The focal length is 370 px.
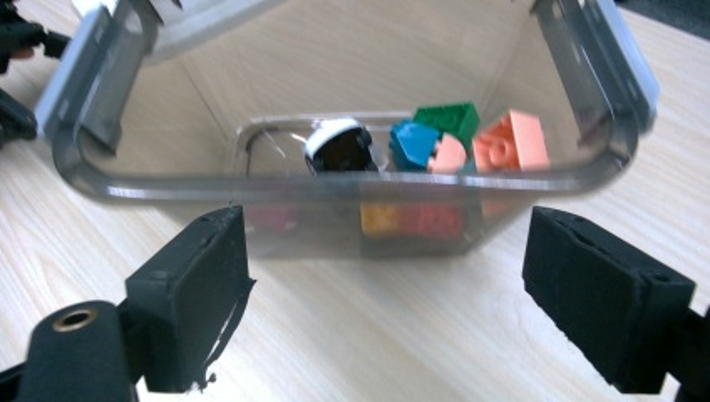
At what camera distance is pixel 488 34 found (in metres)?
0.242

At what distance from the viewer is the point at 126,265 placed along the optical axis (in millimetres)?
258

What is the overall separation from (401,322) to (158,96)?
203mm

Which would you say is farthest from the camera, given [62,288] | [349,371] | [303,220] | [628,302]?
[62,288]

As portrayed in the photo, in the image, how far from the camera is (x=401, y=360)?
224 millimetres

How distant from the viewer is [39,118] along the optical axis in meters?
0.162

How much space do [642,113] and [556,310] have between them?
12.1 centimetres

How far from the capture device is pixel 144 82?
0.653ft

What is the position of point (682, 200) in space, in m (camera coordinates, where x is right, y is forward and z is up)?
(0.246, 0.271, 0.000)

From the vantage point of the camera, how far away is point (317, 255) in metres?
0.255

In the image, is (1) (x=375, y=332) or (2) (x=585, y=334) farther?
(1) (x=375, y=332)

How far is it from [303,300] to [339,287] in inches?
0.98

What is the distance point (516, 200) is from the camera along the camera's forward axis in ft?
0.441

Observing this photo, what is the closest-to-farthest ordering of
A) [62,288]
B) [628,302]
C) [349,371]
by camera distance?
[628,302] → [349,371] → [62,288]

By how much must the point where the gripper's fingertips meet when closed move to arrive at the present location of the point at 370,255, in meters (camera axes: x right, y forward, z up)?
(0.003, 0.140, -0.031)

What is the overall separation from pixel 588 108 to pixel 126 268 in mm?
296

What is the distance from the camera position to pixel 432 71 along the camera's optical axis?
0.335 meters

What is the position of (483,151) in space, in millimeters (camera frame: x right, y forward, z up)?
(71, 202, 27)

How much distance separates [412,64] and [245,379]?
292 millimetres

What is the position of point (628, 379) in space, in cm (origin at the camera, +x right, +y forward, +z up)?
(5.1, 6.7, -3.3)

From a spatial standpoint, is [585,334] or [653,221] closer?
[585,334]

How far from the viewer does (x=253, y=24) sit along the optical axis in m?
0.376

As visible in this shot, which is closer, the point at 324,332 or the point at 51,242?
the point at 324,332

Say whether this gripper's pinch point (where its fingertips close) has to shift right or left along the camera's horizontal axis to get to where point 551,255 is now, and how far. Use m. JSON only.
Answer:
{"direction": "right", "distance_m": 0.039}

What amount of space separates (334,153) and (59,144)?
138 mm

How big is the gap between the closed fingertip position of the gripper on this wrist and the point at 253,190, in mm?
51

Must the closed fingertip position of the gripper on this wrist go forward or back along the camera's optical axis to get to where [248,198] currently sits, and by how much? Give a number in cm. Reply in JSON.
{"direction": "forward", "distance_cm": 2.1}
